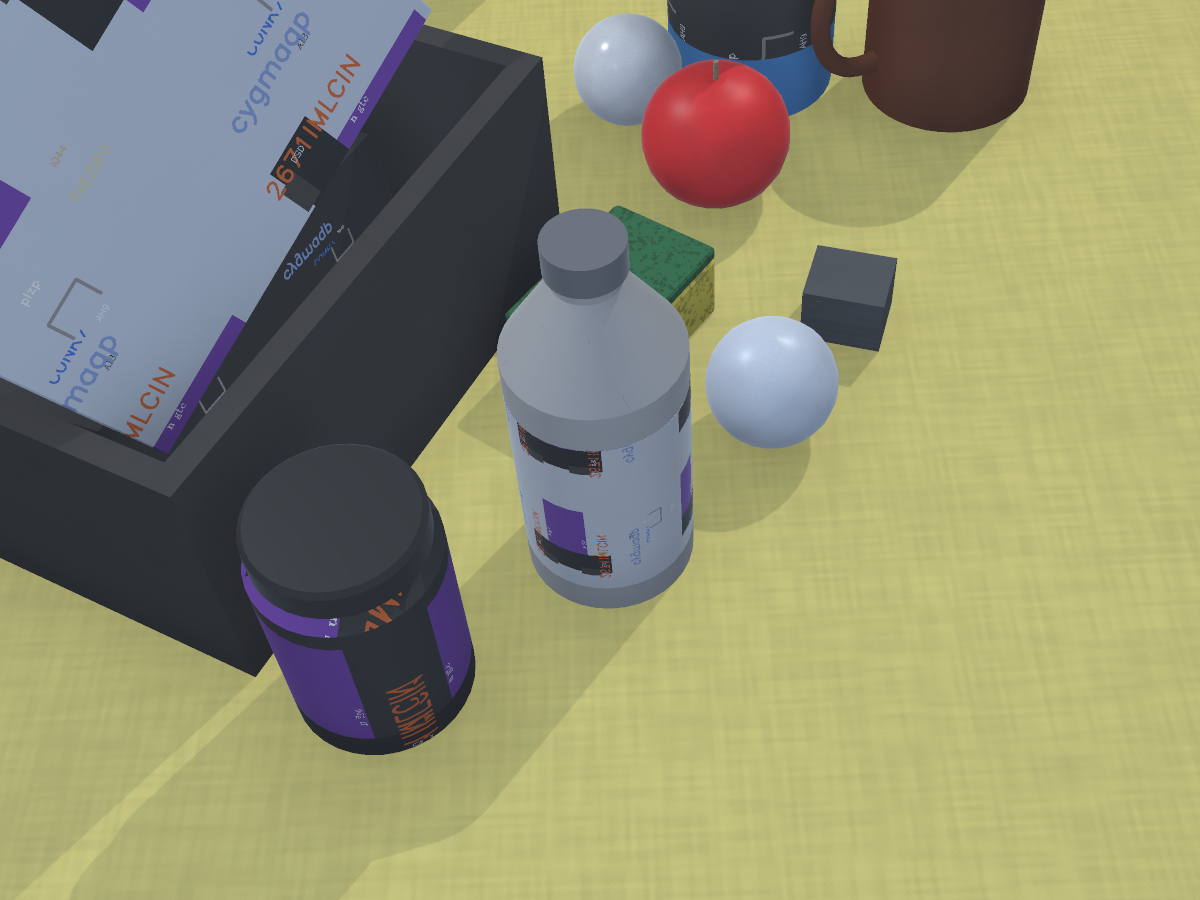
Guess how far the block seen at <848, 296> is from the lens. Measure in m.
0.669
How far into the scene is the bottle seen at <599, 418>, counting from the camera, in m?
0.515
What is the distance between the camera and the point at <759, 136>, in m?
0.706
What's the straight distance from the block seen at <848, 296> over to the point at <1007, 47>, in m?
0.175
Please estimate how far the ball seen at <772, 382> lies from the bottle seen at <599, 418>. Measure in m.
0.122
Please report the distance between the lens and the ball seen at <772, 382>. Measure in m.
0.613
